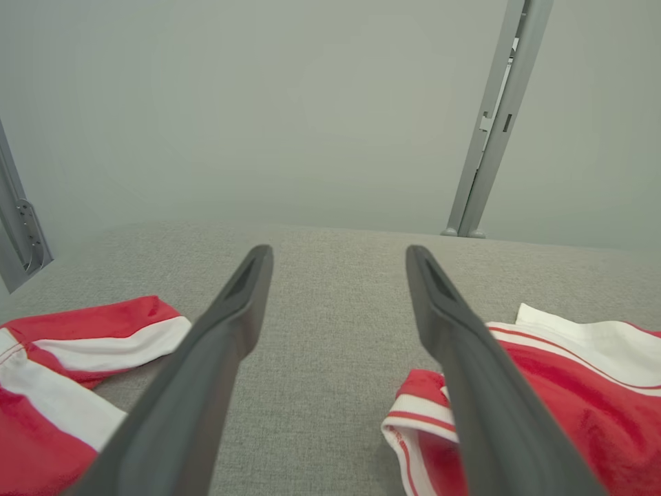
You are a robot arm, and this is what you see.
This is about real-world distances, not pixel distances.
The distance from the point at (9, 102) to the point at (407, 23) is 31.0 inches.
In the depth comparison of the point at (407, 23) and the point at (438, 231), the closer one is the point at (407, 23).
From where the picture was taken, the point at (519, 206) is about 29.9 inches away.
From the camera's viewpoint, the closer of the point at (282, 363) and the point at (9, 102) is the point at (282, 363).
